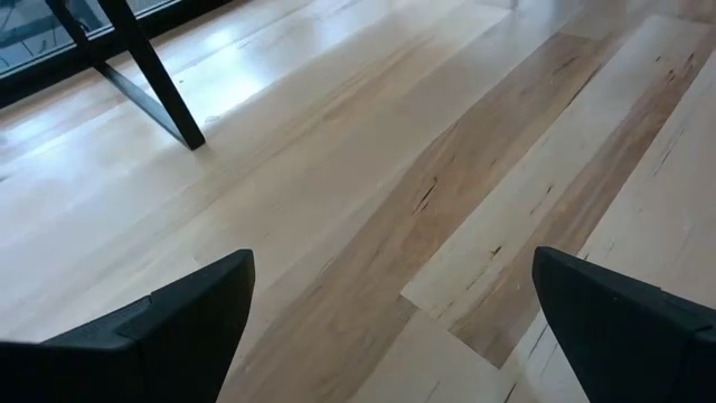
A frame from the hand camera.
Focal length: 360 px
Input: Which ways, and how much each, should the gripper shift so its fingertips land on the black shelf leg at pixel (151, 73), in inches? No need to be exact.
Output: Left: 5 inches / up: 2 inches / forward: 4 inches.
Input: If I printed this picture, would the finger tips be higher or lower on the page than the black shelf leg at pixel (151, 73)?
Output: Lower.
